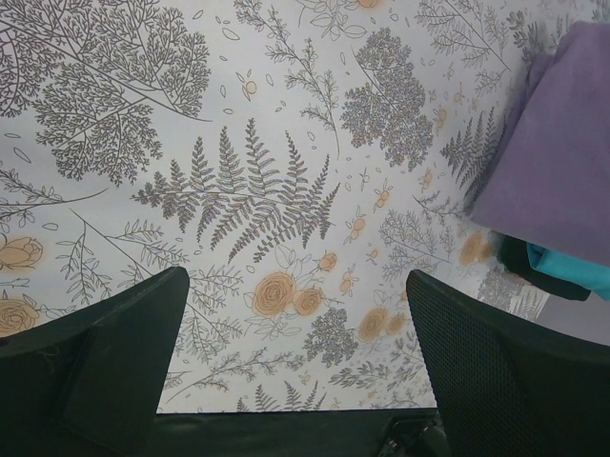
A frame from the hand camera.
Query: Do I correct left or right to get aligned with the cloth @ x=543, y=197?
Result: Right.
